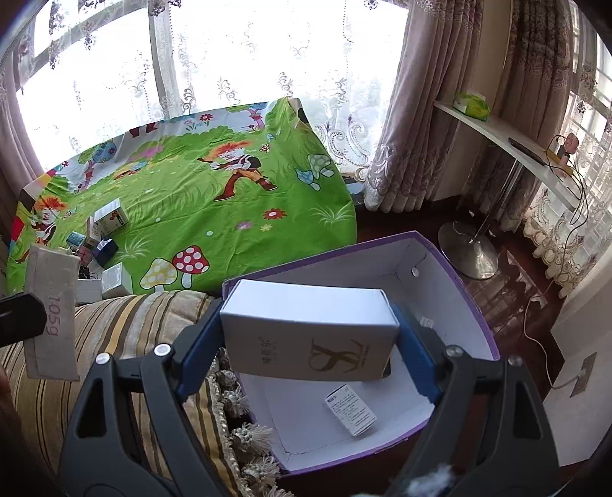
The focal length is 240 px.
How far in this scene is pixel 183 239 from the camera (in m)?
0.333

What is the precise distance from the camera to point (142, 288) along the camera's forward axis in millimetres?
268

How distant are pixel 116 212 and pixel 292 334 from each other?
0.432m

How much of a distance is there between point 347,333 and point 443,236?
1316 millimetres

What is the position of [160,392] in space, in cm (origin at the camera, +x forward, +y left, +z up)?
(4.7, 4.4, -4.5)

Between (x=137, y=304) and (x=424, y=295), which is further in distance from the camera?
(x=424, y=295)

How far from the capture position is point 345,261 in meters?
0.338

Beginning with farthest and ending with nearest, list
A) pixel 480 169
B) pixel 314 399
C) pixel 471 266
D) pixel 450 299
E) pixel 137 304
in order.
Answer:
pixel 480 169 → pixel 471 266 → pixel 450 299 → pixel 314 399 → pixel 137 304

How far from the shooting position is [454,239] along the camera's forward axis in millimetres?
1165

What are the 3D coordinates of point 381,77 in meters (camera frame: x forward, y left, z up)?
(0.770, -0.293, 0.655)

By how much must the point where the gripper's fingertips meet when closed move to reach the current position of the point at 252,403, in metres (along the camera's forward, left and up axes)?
(0.063, 0.060, -0.134)

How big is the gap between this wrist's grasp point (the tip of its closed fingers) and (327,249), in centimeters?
20.3

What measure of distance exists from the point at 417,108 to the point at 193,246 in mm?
894

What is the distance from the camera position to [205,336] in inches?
3.20

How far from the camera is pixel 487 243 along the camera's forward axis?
3.714 feet

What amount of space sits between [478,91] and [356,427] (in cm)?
134.2

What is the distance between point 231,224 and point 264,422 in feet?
0.948

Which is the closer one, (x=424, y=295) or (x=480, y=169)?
(x=424, y=295)

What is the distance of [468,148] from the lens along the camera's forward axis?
1.058m

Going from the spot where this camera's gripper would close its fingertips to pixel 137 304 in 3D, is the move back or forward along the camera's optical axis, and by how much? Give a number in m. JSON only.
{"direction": "forward", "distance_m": 0.068}

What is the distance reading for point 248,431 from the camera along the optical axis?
0.434ft

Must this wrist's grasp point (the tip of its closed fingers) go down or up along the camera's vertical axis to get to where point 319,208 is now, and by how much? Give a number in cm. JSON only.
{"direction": "up", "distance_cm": 8.4}

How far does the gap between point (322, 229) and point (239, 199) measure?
16.3 centimetres

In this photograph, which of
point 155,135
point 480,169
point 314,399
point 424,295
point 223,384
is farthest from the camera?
point 480,169

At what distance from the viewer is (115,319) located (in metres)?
0.165

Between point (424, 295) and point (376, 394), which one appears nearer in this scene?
point (376, 394)

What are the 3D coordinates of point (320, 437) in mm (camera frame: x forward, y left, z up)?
(227, -15, -264)
